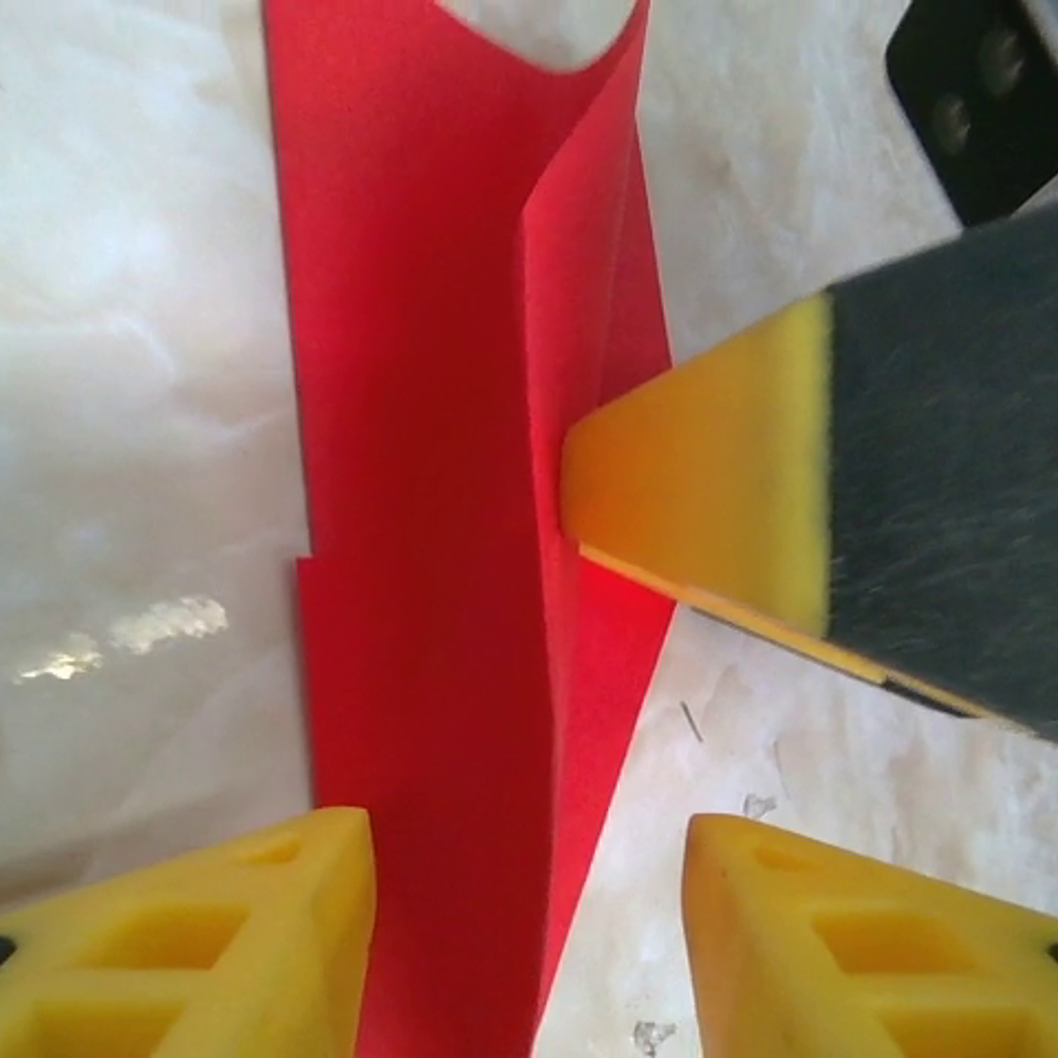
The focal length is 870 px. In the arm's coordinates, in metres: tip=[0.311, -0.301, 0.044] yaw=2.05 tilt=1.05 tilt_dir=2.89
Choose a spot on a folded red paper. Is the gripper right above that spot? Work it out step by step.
Folded red paper: pixel (428, 441)
Going straight down, the gripper lands at: (412, 840)
Error right in the picture: about -0.001 m
Error up in the picture: about 0.051 m
Picture right, in the arm's axes = (cos(yaw), sin(yaw)) = (cos(2.05), sin(2.05)) = (-0.461, 0.887)
Picture up, in the arm's axes = (-sin(yaw), cos(yaw)) = (-0.887, -0.461)
Move = error right * picture right + error up * picture up = -0.001 * (-0.461, 0.887) + 0.051 * (-0.887, -0.461) = (-0.045, -0.024) m
Goal = tip + move = (0.311, -0.301) + (-0.045, -0.024) = (0.266, -0.325) m
Length of the move = sqrt((-0.045)^2 + (-0.024)^2) = 0.051 m
Lined up (within 0.02 m)? 0.051 >= 0.02, so no
